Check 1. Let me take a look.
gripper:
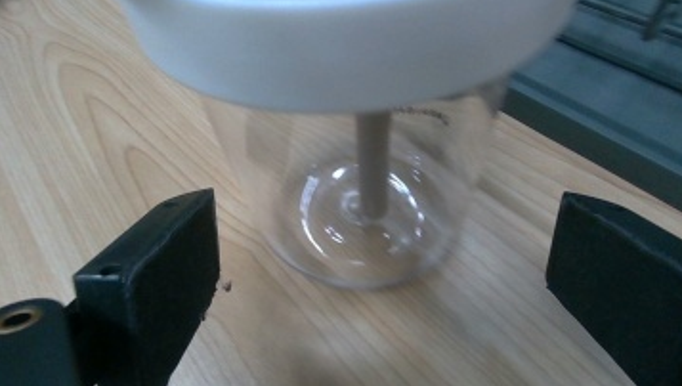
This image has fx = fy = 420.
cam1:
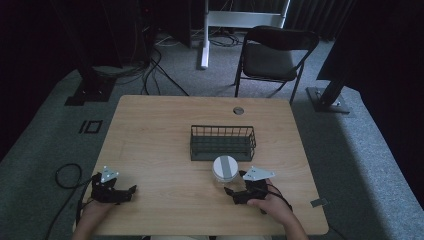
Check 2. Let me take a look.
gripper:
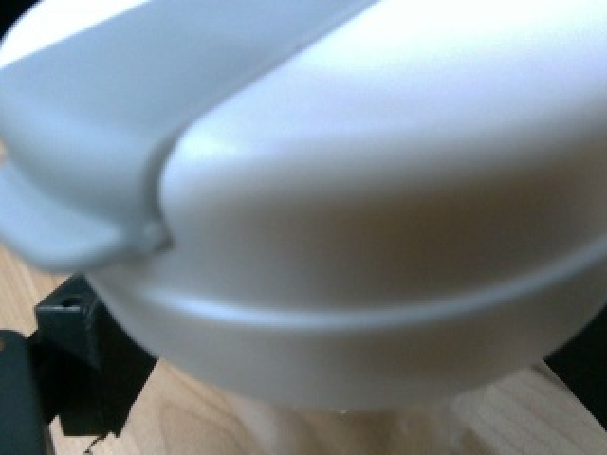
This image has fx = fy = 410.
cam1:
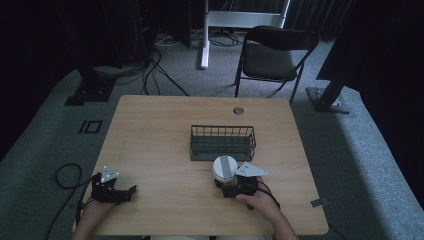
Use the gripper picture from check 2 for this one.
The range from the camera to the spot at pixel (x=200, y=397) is 13.3 cm.
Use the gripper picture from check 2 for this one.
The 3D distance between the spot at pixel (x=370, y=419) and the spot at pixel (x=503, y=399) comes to 4.4 cm.
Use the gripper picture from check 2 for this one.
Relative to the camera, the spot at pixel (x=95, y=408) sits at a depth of 6.5 cm.
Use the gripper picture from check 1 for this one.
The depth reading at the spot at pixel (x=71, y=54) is 23.3 cm.
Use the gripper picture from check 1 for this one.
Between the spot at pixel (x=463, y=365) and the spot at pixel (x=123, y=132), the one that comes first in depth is the spot at pixel (x=463, y=365).
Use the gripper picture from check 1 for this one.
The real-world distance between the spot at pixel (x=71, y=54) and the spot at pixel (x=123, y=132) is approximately 8.4 cm.
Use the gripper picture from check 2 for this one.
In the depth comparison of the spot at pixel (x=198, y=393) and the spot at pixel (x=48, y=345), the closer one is the spot at pixel (x=48, y=345).
